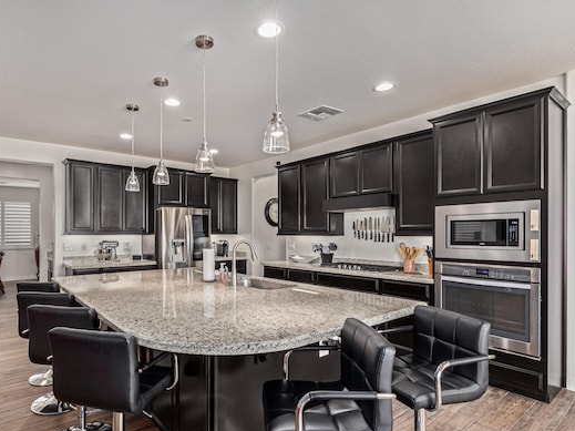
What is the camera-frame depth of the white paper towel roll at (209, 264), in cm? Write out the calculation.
Opposite edges: (208, 247), (209, 281)
Physical size across the view: about 31.3 cm
Apparent size = sqrt((209 - 208)^2 + (281 - 247)^2) = 34 px
Focal length: about 340 px
Depth = focal length * physical size / apparent size = 340 * 31.3 / 34 = 313.0 cm
